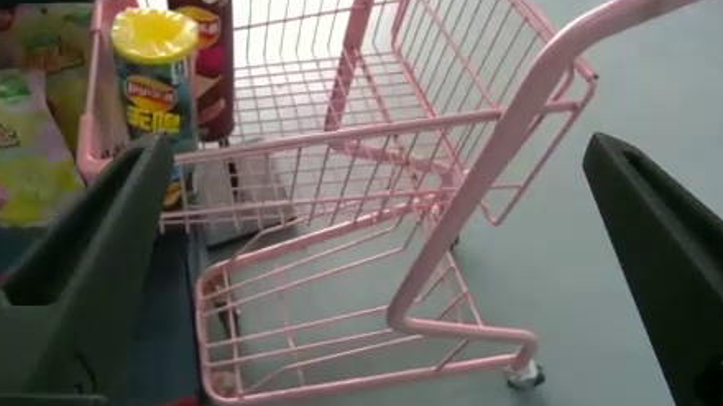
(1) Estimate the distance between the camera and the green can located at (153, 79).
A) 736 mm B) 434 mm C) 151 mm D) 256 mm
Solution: B
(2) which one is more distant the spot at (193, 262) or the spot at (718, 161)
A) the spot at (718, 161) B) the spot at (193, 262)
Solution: A
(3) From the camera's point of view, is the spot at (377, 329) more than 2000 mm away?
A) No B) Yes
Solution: A
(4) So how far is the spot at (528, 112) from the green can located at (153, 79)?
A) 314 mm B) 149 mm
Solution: A
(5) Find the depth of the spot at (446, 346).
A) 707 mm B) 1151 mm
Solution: B
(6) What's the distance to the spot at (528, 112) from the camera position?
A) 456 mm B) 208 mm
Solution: A
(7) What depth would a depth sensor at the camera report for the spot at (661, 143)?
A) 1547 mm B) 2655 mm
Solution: A
